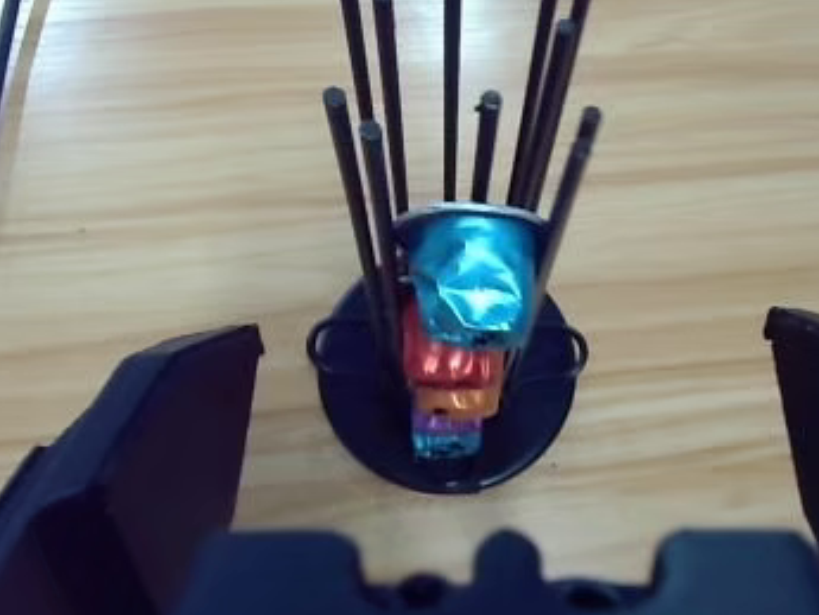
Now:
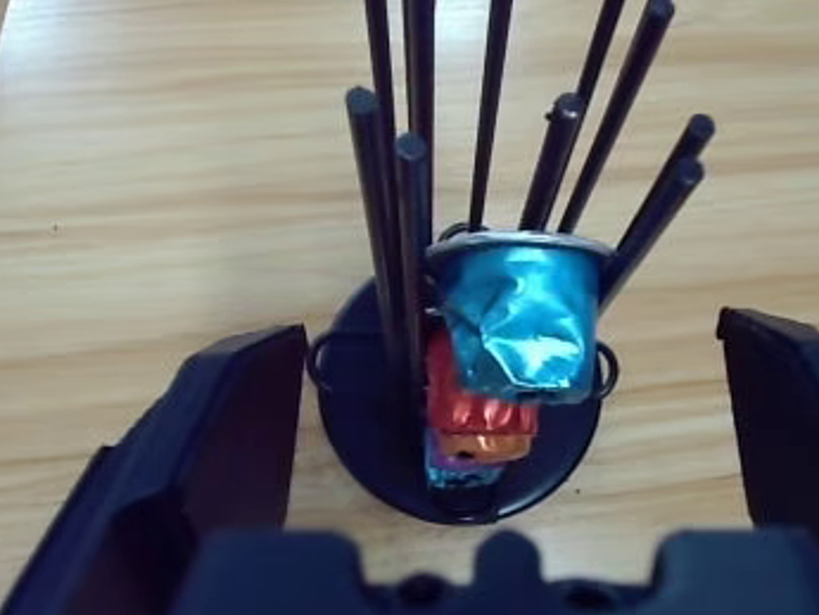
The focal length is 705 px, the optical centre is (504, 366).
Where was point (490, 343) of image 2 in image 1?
[444, 293]
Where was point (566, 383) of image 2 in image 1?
[506, 326]
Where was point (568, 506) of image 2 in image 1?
[545, 479]
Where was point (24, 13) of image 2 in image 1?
[55, 39]
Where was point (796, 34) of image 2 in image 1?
[758, 52]
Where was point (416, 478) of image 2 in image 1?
[405, 449]
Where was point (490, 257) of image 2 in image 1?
[443, 225]
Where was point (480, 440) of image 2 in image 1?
[453, 397]
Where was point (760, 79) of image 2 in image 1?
[724, 93]
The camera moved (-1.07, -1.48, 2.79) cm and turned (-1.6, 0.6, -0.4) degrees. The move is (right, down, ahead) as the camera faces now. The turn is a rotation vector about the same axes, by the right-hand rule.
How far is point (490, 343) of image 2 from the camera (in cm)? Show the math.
Same point in image 1: (444, 293)
Lens distortion: small
Without the rotation = (444, 293) rotated by (1.6, -0.6, 0.4) degrees = (437, 273)
Disparity in y = 273 - 343 = -70 px
Pixels from centre = 273 - 366 = -93 px
Depth = (focal length · move down - pixels from centre · move ahead) / disparity = (705 · (-1.48) - (-93) · 2.79) / (-70) = (-1043.4 - (-259.47)) / (-70) = -783.93 / (-70) = 11.2 cm
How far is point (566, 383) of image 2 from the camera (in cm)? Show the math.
Same point in image 1: (506, 326)
Lens distortion: small
Without the rotation = (506, 326) rotated by (1.6, -0.6, 0.4) degrees = (499, 306)
Disparity in y = 306 - 383 = -77 px
Pixels from centre = 306 - 366 = -60 px
Depth = (focal length · move down - pixels from centre · move ahead) / disparity = (705 · (-1.48) - (-60) · 2.79) / (-77) = (-1043.4 - (-167.4)) / (-77) = -876 / (-77) = 11.4 cm
